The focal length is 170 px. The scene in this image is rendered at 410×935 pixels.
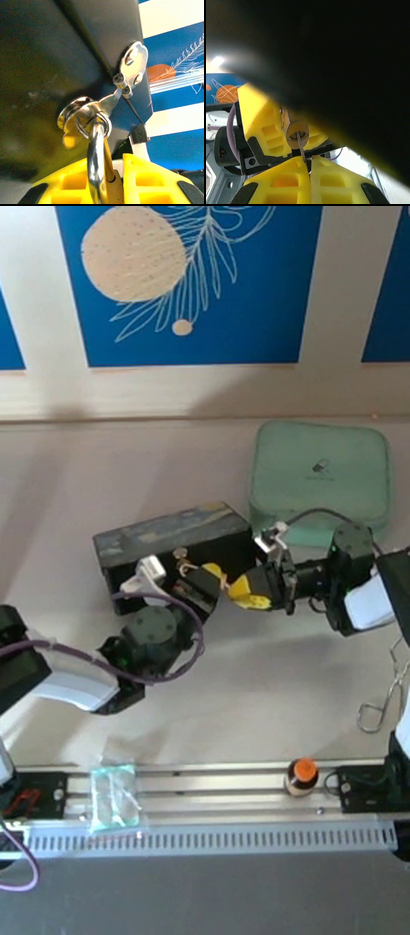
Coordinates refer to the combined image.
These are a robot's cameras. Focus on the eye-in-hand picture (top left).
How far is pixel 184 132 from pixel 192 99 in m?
0.155

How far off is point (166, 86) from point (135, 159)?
750 millimetres

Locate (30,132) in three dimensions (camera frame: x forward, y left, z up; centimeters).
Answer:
(7.0, 3.0, -1.2)

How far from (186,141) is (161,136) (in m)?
0.096

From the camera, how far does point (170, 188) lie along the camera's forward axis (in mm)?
58

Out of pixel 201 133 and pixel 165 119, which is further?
pixel 165 119

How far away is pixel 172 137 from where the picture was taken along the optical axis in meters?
0.662

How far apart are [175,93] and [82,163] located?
0.763 metres

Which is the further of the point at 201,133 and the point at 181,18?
the point at 201,133

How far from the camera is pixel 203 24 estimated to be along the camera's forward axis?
1.751 feet

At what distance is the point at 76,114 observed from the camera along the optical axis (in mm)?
71

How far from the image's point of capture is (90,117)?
0.246 feet

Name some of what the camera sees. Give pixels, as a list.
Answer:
- padlock [95, 157]
- ring [108, 124]

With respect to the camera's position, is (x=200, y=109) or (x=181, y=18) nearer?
(x=181, y=18)

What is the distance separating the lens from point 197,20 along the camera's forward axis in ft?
1.704

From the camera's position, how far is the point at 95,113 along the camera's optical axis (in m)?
0.075

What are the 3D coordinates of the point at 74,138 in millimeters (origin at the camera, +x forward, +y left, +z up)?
(82, 13, -17)

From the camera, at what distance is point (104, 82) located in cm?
7.6
